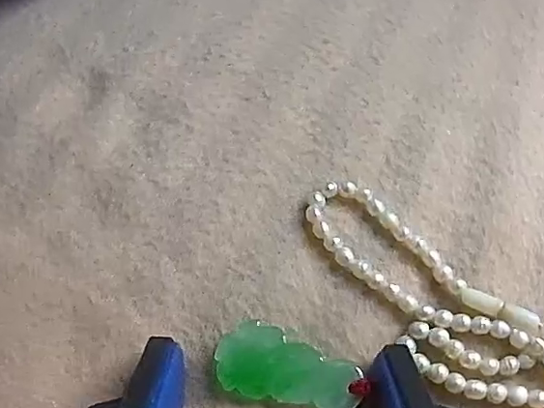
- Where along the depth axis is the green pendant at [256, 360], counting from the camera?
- 11.8 centimetres
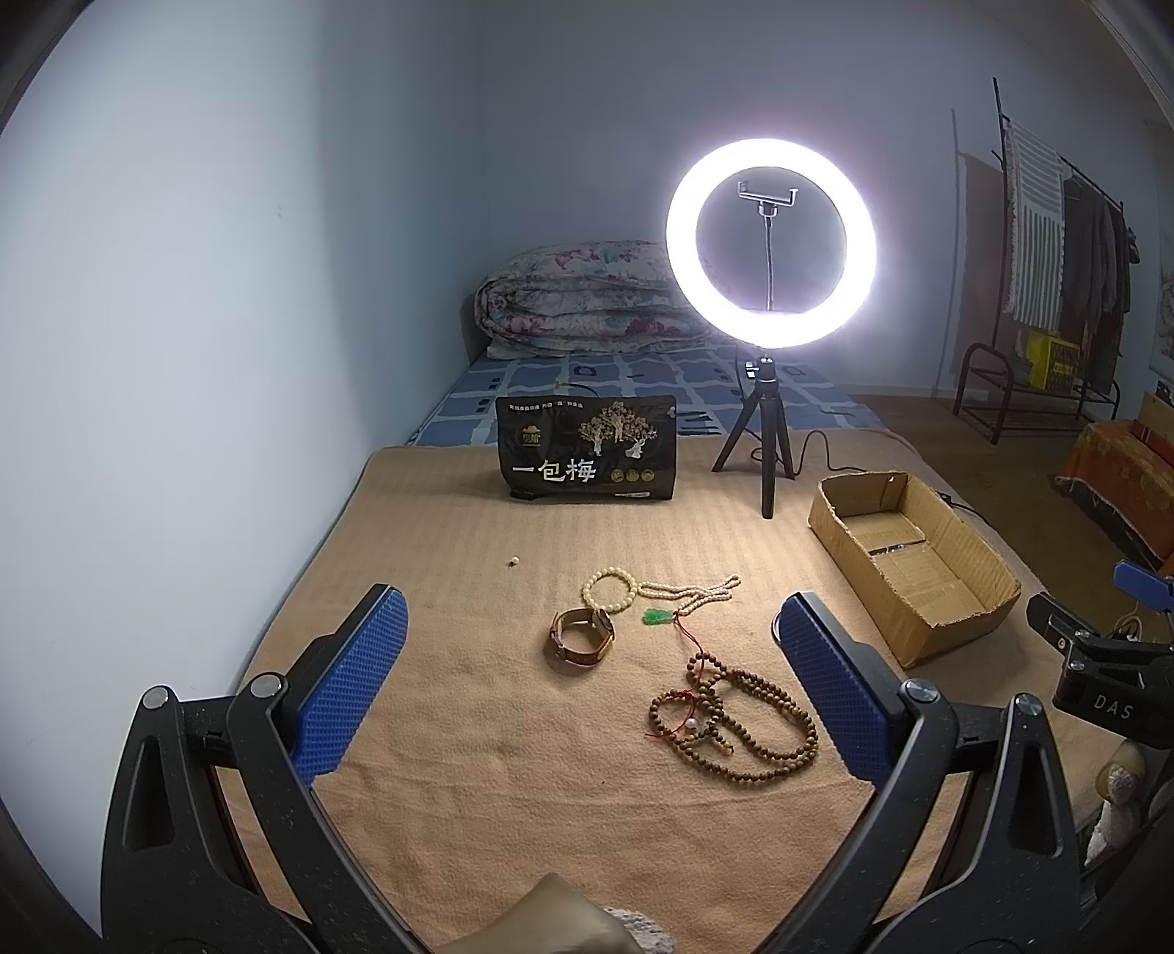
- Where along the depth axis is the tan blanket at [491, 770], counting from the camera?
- 28.5 centimetres
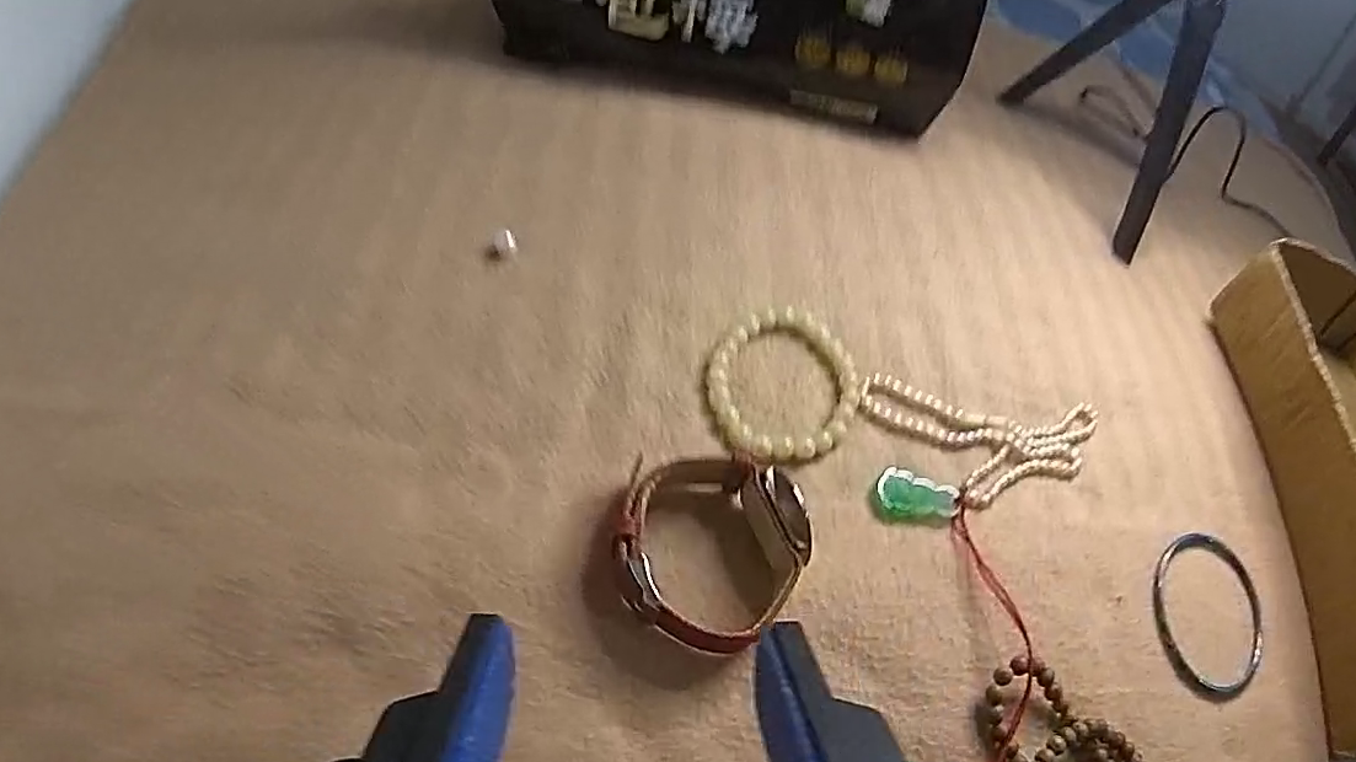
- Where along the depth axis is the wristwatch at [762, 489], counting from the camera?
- 22.5 centimetres
